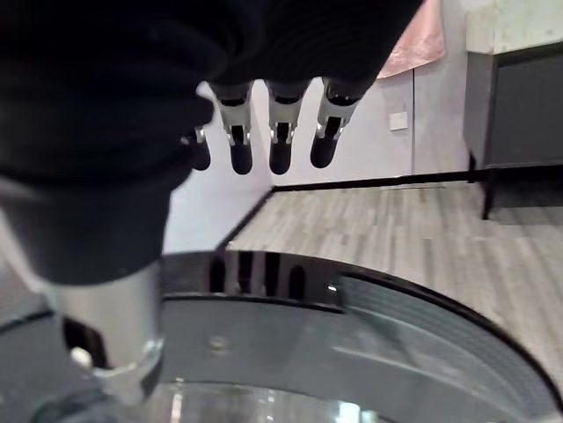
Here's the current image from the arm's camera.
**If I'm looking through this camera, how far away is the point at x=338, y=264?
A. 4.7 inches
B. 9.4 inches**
A

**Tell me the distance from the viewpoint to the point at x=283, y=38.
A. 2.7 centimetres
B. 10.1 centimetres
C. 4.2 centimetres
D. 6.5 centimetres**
D

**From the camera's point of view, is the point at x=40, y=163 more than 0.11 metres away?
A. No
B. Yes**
A

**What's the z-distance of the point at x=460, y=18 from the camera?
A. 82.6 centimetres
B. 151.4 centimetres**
B

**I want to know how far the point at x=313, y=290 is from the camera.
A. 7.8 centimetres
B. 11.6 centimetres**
B

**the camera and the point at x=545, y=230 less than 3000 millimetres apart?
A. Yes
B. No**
A

